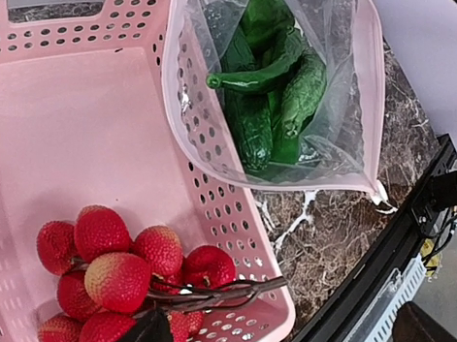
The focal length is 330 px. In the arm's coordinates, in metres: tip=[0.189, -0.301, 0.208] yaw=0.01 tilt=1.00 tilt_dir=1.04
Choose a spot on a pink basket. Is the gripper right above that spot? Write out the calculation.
Pink basket: at (72, 130)
Spot straight below the gripper: (159, 298)
Error right in the image ≈ -0.068 m
Error up in the image ≈ 0.124 m
Image right, in the arm's axes = (cos(yaw), sin(yaw)) = (cos(0.01), sin(0.01)) = (1.000, 0.010)
Image up, in the arm's axes = (-sin(yaw), cos(yaw)) = (-0.010, 1.000)
Move = error right · image right + error up · image up = -0.068 · (1.000, 0.010) + 0.124 · (-0.010, 1.000) = (-0.069, 0.123) m
New position = tip + move = (0.189, -0.301) + (-0.069, 0.123) = (0.120, -0.178) m
Distance to move = √((-0.069)² + 0.123²) = 0.141 m
Lined up (within 0.02 m)? 0.141 ≥ 0.02, so no
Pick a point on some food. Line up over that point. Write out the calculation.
Food: at (116, 275)
Spot straight below the gripper: (159, 298)
Error right in the image ≈ -0.030 m
Error up in the image ≈ 0.012 m
Image right, in the arm's axes = (cos(yaw), sin(yaw)) = (cos(0.01), sin(0.01)) = (1.000, 0.010)
Image up, in the arm's axes = (-sin(yaw), cos(yaw)) = (-0.010, 1.000)
Move = error right · image right + error up · image up = -0.030 · (1.000, 0.010) + 0.012 · (-0.010, 1.000) = (-0.030, 0.012) m
New position = tip + move = (0.189, -0.301) + (-0.030, 0.012) = (0.159, -0.289) m
Distance to move = √((-0.030)² + 0.012²) = 0.032 m
Lined up before moving (within 0.02 m)? 0.032 ≥ 0.02, so no
